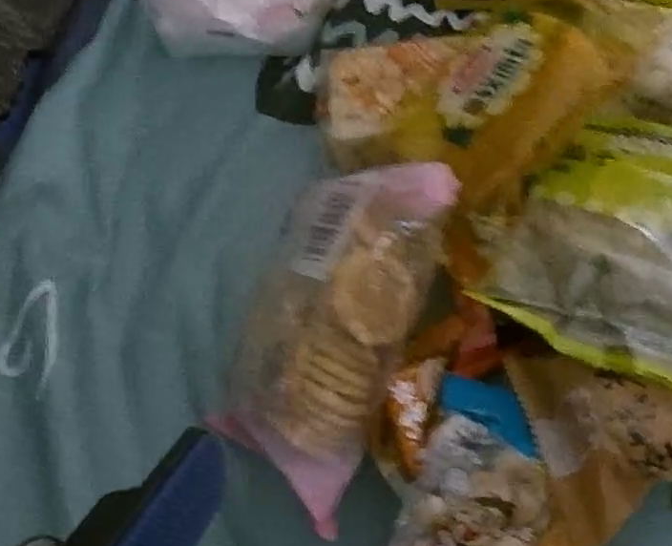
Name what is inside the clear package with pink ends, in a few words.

Round crackers or biscuits

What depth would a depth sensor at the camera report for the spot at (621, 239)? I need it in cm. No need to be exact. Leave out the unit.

16

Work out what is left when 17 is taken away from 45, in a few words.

28

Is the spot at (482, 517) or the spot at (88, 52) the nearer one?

spot at (482, 517)

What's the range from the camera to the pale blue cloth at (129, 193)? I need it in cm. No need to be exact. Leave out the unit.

26

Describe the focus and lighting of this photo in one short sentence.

The photo is blurry and rather dimly lit.

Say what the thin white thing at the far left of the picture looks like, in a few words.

A looped piece of string

